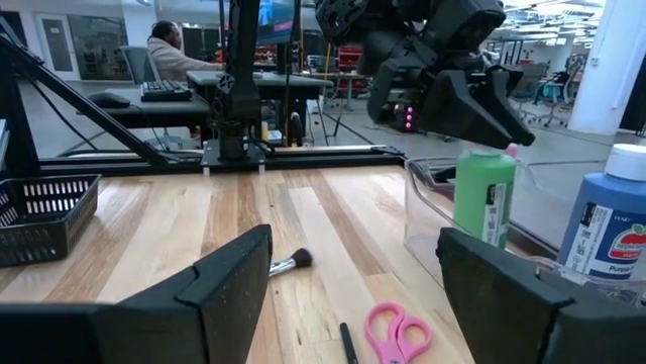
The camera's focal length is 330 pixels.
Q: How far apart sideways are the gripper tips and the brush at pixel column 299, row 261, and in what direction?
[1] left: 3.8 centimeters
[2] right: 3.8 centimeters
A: [1] left: 3.8 centimeters
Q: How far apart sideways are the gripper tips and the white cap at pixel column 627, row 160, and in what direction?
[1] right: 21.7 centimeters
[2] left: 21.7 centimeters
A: [1] right: 21.7 centimeters
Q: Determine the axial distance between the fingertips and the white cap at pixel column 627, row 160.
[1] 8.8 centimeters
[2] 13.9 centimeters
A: [2] 13.9 centimeters
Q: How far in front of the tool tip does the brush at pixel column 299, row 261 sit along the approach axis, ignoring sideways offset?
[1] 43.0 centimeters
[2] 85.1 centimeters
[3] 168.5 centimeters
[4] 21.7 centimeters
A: [4] 21.7 centimeters
